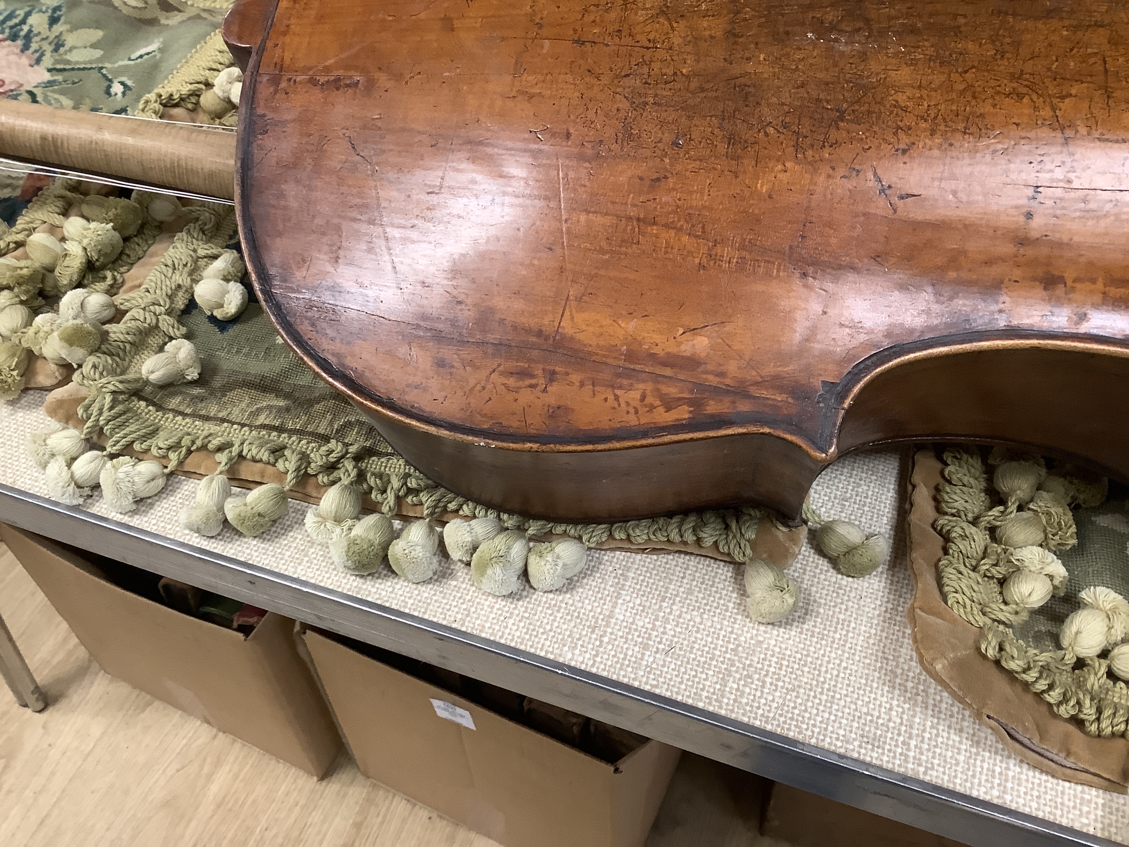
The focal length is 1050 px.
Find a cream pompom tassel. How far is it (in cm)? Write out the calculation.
Location: (851, 548)
Edges: (816, 531), (883, 561)
Size in the image = sqrt((883 - 816)**2 + (561 - 531)**2) = 73 px
True size ~ 3.5 cm
Depth = focal length * true size / size in the image = 1050 * 3.5 / 73 = 50.3 cm
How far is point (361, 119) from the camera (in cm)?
46.5
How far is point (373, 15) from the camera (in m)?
0.48
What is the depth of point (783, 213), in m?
0.43
